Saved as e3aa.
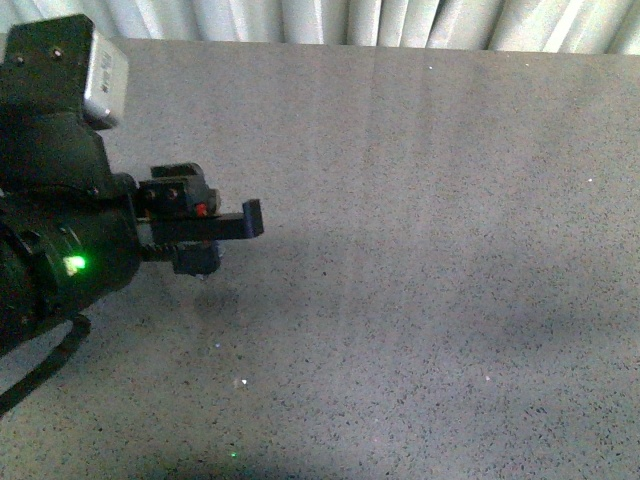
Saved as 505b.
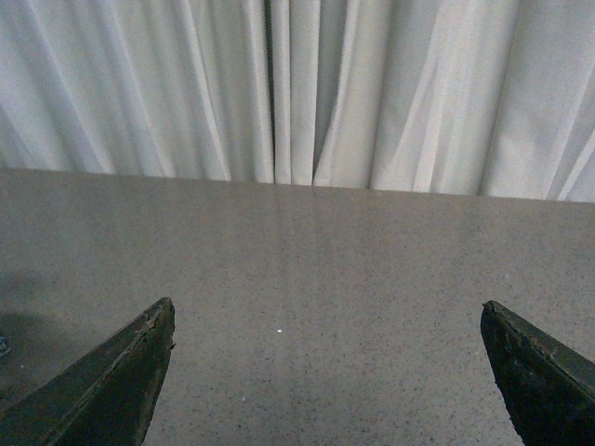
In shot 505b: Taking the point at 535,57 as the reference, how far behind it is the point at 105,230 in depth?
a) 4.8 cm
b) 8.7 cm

b

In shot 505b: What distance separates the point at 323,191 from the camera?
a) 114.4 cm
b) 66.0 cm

b

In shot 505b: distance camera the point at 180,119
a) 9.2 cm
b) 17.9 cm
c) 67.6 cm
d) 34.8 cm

c

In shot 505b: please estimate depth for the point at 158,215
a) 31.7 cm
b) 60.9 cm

b

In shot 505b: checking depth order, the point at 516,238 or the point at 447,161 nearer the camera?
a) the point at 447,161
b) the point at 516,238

b

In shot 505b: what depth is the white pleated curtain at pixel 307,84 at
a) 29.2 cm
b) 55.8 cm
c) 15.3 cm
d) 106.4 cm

b

